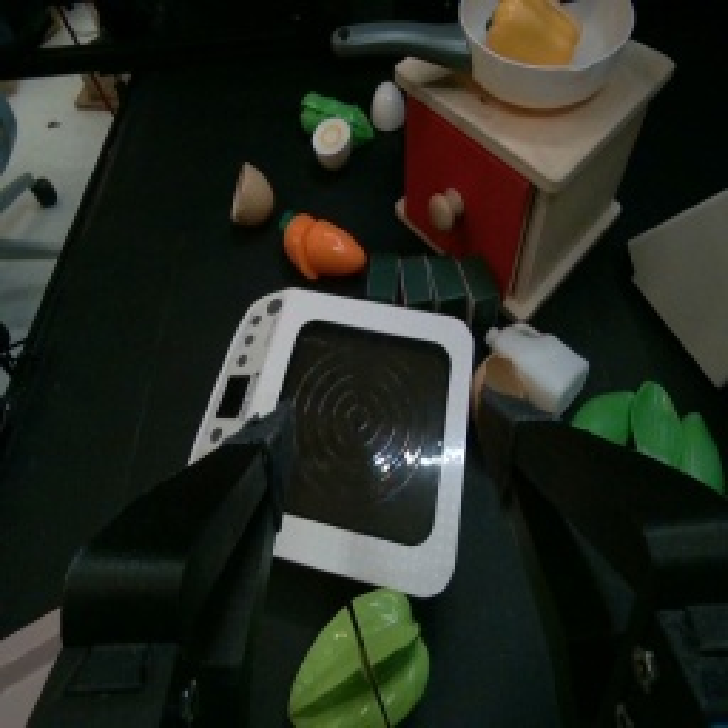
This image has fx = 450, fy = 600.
Operator: Looking at this photo, what's the depth of pixel column 163, row 638? Give it in metres. A rough figure will do.
Robot: Close to 0.07 m.
Operator: Looking at this photo, what's the depth of pixel column 81, row 618? Give it in metres. A rough figure will do.
Robot: Close to 0.07 m.
Operator: Looking at this photo, what's the depth of pixel column 98, row 601? Give it in metres. A rough figure will do.
Robot: Close to 0.07 m.
